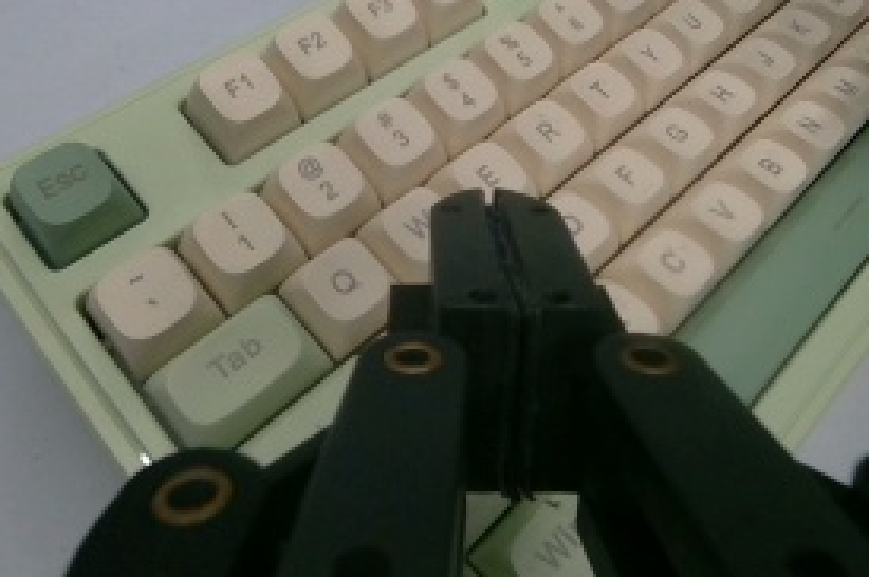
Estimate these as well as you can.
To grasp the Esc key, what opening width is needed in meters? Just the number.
0.020
